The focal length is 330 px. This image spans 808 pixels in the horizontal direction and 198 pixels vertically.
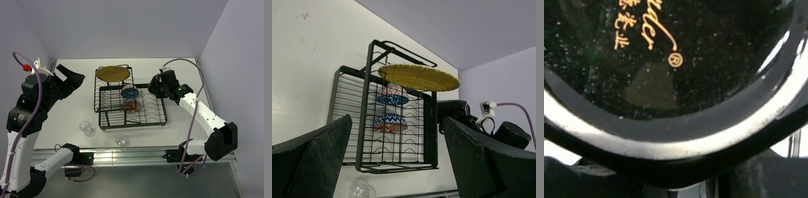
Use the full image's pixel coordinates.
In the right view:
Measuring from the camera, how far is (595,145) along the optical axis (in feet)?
0.221

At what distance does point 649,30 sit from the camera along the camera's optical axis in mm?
69

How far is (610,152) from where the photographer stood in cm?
6.8

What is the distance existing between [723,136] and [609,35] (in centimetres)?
3.1

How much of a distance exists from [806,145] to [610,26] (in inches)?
10.90

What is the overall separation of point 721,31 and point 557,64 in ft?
0.111

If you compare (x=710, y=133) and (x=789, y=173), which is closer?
(x=789, y=173)

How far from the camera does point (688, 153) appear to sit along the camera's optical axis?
0.222ft

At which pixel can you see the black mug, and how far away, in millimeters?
[654,1], 68 millimeters

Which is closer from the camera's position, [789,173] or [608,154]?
[789,173]

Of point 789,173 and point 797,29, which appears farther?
point 797,29

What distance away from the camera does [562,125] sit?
0.067m

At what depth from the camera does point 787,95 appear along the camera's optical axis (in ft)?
0.215

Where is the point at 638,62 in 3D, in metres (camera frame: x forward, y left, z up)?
(0.069, 0.008, 0.008)

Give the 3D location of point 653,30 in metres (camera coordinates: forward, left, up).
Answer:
(0.069, 0.005, 0.014)

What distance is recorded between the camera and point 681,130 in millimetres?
68

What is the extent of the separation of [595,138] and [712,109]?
2.4 cm

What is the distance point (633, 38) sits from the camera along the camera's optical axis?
0.069m
